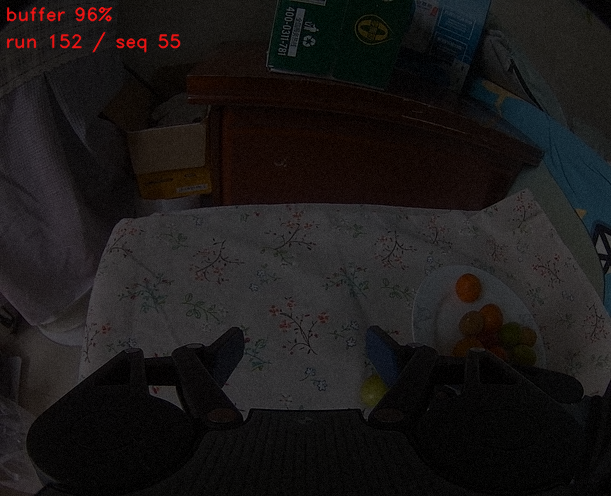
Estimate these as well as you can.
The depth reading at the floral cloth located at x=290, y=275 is 286 mm.
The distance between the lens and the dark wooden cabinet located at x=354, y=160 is 304 mm.
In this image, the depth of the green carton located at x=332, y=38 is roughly 186 mm.
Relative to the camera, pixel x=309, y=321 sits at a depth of 255 mm.
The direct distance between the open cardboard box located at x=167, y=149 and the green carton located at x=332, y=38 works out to 287 mm.
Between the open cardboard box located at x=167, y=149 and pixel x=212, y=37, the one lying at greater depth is pixel x=212, y=37.
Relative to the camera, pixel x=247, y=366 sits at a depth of 220 mm.
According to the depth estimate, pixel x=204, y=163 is 403 mm from the camera.
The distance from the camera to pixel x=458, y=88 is 404 mm.
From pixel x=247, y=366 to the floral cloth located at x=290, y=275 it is 103 mm.
